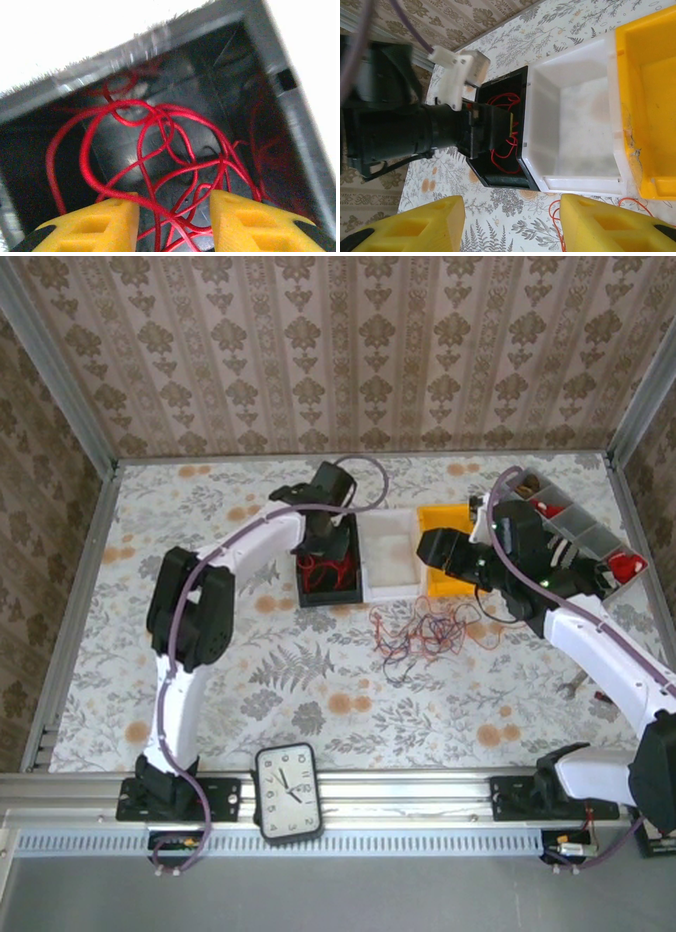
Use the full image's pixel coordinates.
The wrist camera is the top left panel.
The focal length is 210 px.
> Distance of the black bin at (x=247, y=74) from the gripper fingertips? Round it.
6 centimeters from the fingertips.
